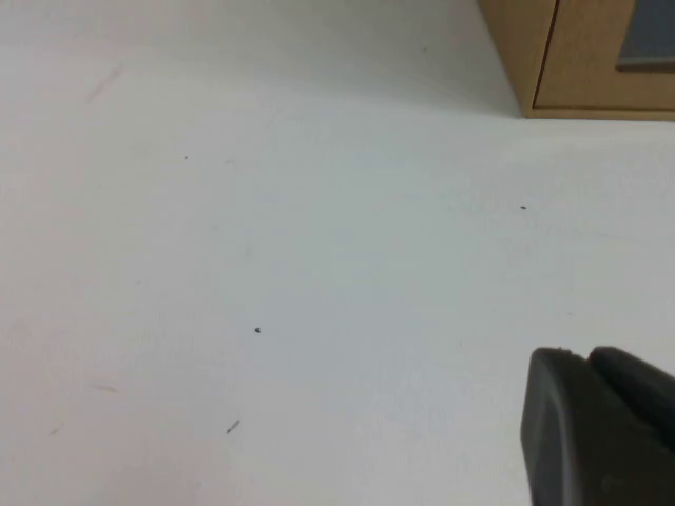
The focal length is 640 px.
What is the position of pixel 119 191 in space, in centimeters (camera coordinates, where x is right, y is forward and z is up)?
(-12.0, 36.4, 4.0)

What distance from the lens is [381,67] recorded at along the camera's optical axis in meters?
0.451

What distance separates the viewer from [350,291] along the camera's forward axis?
11.74 inches

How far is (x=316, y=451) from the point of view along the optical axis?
0.791 ft

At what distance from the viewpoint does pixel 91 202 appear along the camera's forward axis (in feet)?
1.172

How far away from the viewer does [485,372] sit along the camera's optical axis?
10.37 inches

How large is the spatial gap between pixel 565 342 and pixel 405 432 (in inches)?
3.12

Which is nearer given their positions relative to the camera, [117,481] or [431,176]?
[117,481]

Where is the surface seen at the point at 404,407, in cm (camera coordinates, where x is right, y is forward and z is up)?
(2.9, 25.3, -5.8)

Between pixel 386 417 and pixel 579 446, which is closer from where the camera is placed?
pixel 579 446

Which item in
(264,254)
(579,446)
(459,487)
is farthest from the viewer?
(264,254)

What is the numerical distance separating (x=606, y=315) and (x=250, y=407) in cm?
15.7

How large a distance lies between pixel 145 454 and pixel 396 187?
0.191m

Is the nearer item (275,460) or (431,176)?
(275,460)

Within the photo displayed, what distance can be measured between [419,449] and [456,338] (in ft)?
0.184

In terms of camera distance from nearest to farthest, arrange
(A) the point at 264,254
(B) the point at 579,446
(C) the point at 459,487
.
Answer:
1. (B) the point at 579,446
2. (C) the point at 459,487
3. (A) the point at 264,254

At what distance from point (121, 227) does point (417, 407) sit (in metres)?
0.187

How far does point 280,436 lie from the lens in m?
0.246

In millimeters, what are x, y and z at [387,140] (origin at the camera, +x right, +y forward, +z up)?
(34, 386, 73)

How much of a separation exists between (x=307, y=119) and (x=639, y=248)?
0.685 ft

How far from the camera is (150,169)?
14.92 inches

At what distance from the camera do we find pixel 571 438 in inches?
3.28

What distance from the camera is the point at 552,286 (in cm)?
29.1
